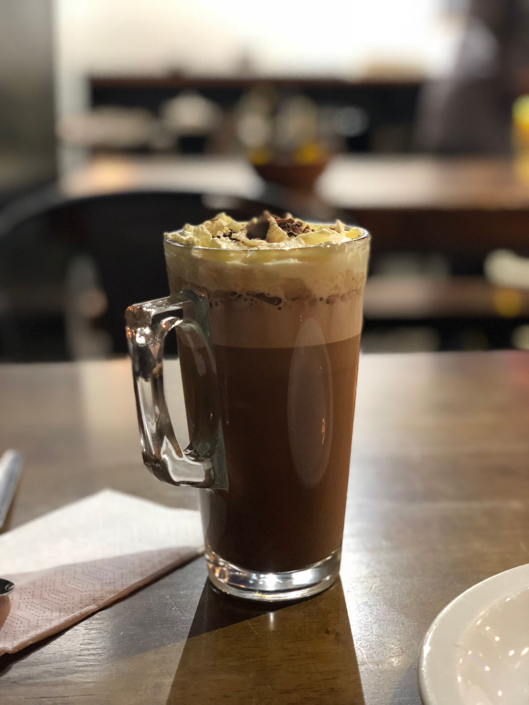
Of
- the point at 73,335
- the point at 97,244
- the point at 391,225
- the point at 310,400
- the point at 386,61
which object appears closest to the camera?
the point at 310,400

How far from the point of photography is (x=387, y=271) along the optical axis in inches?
169

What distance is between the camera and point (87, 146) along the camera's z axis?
5.10 meters

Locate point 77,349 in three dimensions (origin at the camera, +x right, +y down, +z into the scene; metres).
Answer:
(-0.69, -0.01, 2.88)

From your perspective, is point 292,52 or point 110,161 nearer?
point 110,161

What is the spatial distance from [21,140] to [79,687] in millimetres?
3366

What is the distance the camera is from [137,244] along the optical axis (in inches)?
61.1

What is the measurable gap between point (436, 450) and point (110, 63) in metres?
5.27

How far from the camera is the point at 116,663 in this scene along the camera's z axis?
1.50 feet

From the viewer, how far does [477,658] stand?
0.41m

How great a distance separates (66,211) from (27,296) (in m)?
1.50

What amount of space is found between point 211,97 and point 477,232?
3.38 metres

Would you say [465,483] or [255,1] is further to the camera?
[255,1]

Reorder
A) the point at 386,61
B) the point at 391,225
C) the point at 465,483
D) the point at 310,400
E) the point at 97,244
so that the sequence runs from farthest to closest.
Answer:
the point at 386,61, the point at 391,225, the point at 97,244, the point at 465,483, the point at 310,400

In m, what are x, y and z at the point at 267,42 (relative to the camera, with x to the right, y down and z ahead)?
(0.02, -2.18, 5.47)

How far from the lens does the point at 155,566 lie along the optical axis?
1.84 ft

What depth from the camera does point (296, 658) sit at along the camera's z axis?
0.46 metres

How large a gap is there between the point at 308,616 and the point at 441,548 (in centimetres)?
14

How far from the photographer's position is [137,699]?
16.7 inches

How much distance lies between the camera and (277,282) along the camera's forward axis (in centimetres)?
49

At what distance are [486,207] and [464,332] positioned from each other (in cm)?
107

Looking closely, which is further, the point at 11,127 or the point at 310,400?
the point at 11,127

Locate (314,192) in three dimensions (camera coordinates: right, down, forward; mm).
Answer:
(161, -515, 2510)
